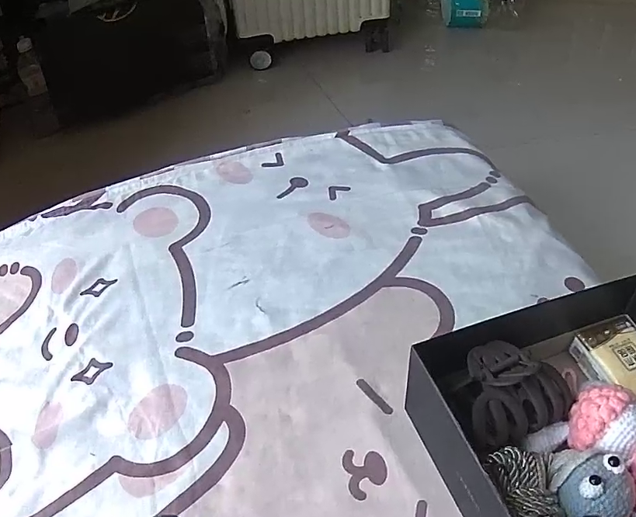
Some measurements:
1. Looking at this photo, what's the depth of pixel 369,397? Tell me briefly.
40.2 centimetres, roughly.
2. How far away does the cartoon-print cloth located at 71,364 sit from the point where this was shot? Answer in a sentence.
I'd say 45.3 centimetres.
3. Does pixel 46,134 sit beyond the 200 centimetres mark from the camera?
no
